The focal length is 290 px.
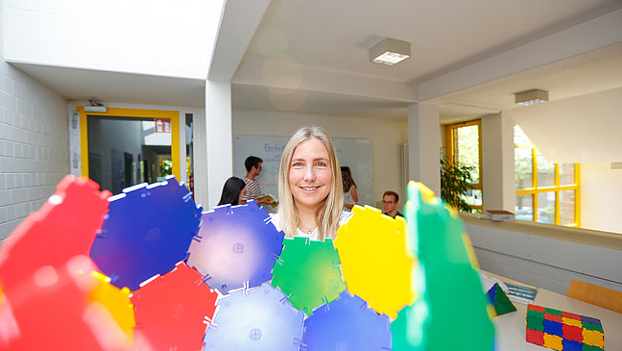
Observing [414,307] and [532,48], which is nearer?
[414,307]

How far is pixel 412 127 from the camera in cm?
423

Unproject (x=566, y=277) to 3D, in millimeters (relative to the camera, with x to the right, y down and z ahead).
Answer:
(2565, 1020, 2924)

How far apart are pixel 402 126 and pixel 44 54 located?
17.3ft

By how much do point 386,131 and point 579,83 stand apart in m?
2.78

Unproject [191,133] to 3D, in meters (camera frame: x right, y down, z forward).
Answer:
(-1.66, -0.58, 4.04)

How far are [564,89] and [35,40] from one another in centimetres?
580

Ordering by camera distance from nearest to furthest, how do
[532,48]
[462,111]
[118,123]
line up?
[532,48]
[118,123]
[462,111]

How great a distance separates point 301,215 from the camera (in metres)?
1.14

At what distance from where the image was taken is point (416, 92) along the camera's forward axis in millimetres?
4102

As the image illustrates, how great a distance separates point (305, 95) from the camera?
147 inches

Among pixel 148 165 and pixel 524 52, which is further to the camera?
pixel 148 165

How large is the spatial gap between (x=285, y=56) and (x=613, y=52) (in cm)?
288

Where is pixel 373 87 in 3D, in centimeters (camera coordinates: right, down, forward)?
(82, -115, 380)

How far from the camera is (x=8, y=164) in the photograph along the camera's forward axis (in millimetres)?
2193

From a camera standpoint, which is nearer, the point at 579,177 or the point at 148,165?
the point at 148,165

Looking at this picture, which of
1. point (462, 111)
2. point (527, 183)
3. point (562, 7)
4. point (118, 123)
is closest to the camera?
point (562, 7)

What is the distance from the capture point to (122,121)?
12.4 feet

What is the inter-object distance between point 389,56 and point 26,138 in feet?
10.8

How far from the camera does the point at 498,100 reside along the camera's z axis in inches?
174

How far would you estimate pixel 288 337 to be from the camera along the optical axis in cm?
34

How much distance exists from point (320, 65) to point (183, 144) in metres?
2.12

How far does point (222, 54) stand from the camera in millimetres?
2193
